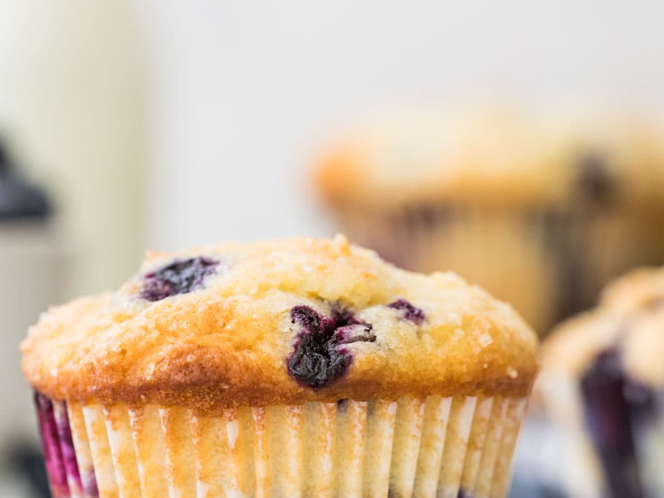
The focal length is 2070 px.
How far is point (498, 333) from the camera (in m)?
0.297
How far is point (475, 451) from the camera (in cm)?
30.1
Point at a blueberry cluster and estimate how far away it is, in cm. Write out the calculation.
Pixel: (324, 344)
Opposite edges: (296, 380), (350, 310)
Apparent span = √((350 - 296)² + (380 - 310)²) = 88 px
Physical span ≈ 1.2 cm
Distance = focal length × physical span / apparent span = 2070 × 1.2 / 88 = 28.2 cm
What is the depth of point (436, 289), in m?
0.305
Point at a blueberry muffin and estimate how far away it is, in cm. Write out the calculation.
Pixel: (281, 442)
Opposite edges: (44, 449), (514, 435)
Apparent span = √((514 - 44)² + (449 - 435)²) = 470 px
Physical span ≈ 6.7 cm
Distance = focal length × physical span / apparent span = 2070 × 6.7 / 470 = 29.5 cm
